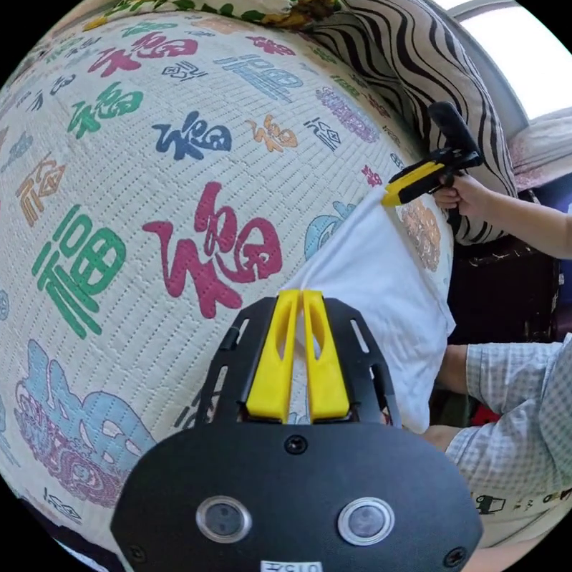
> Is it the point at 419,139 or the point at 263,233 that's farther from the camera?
the point at 419,139
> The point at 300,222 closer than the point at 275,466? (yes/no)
no
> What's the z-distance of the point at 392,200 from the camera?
26.1 centimeters
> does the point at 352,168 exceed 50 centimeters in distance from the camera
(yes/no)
no
